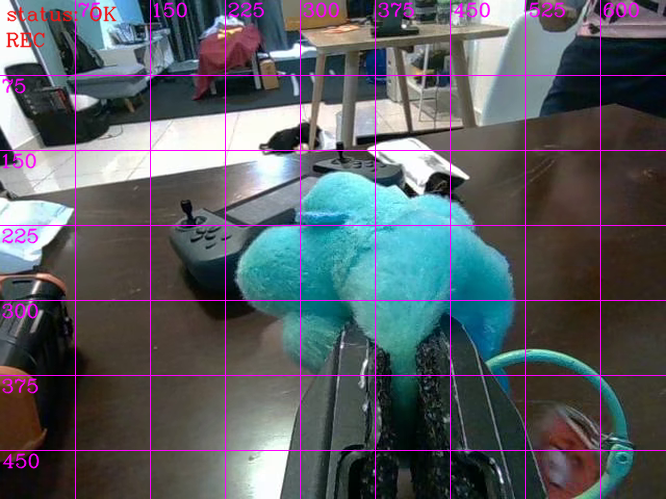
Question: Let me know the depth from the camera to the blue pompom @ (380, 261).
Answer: 3.6 inches

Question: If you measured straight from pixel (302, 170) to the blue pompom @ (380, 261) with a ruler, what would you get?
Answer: 17.1 inches

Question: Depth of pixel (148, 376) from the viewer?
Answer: 10.1 inches

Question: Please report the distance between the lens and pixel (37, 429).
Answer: 8.4 inches

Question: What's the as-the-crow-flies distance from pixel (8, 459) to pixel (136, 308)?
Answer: 4.9 inches

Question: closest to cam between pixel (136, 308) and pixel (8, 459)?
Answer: Pixel (8, 459)

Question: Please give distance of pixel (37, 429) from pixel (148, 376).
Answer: 2.3 inches

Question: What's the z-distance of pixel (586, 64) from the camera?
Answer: 34.9 inches

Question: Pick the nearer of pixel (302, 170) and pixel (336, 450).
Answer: Pixel (336, 450)

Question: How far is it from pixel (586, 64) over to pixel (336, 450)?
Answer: 41.7 inches

